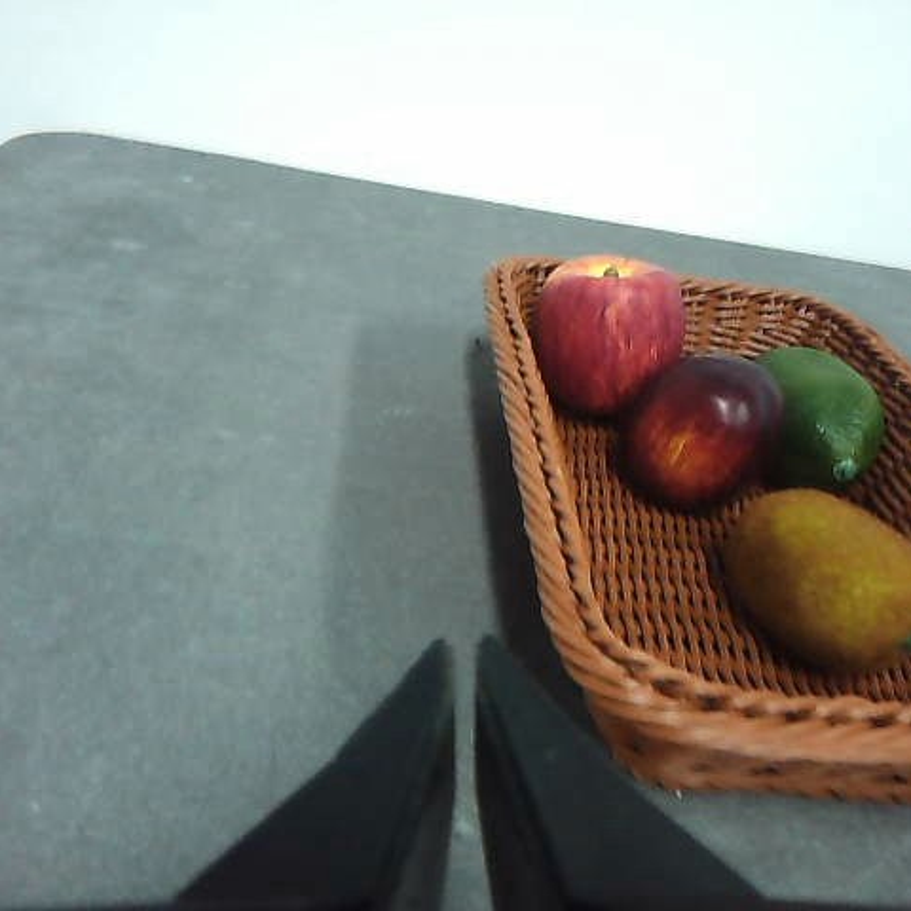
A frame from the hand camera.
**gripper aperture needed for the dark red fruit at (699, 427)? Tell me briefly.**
The dark red fruit at (699, 427): about 6.6 cm.

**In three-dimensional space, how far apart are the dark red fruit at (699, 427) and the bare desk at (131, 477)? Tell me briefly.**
approx 21.7 cm

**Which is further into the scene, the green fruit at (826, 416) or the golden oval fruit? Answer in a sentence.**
The farther one is the green fruit.

